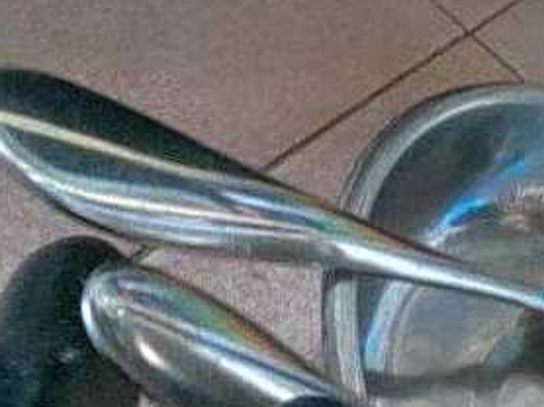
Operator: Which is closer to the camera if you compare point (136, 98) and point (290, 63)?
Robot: Point (136, 98) is closer to the camera.
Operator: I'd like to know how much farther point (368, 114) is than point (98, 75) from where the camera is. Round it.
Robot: Looks like 0.03 m.
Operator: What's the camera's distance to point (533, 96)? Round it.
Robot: Depth: 0.17 m.
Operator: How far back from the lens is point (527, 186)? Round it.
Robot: About 0.18 m.
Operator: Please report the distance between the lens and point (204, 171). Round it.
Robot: Somewhere near 0.09 m.
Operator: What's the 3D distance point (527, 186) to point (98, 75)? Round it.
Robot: roughly 0.10 m
